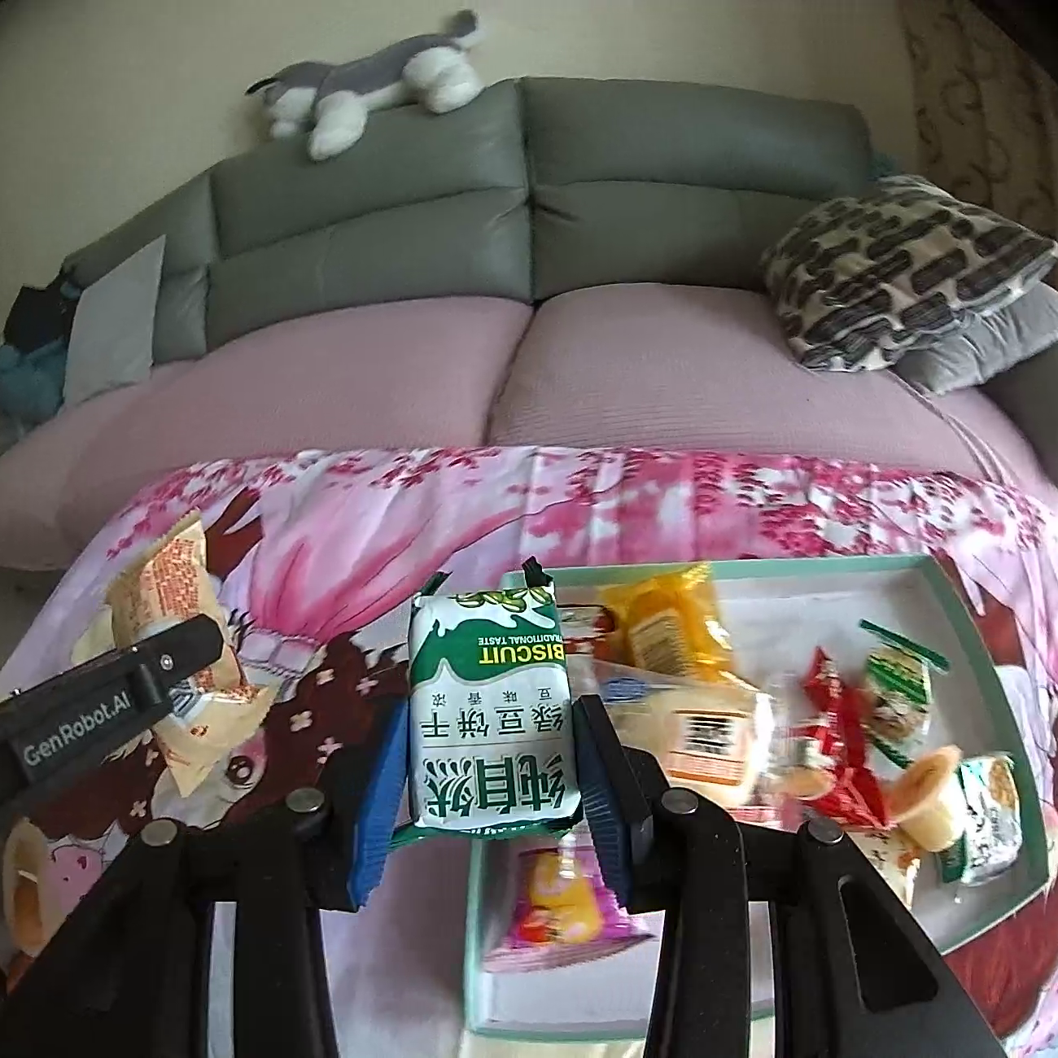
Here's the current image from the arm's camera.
- Looking through the camera, how would the green biscuit pack seen at [490, 717] have to move, left/right, up/down and forward/back, to end up at the snack-filled tray seen at [824, 618]? Answer in millimetres.
- 204 mm right, 6 mm up, 141 mm forward
- Is a gripper opening of 81 mm too small to fit around the green biscuit pack seen at [490, 717]? Yes or no?
- No
